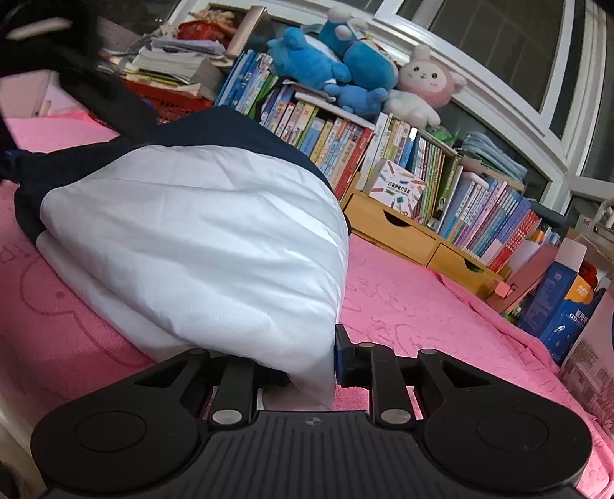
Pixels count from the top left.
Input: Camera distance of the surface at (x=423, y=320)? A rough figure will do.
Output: around 33cm
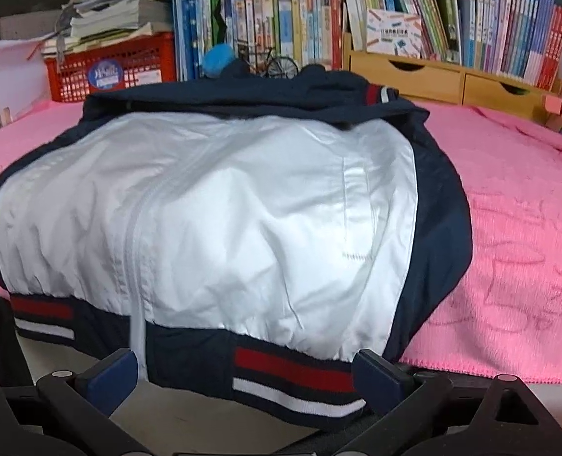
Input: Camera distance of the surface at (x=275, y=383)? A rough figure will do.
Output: around 22cm
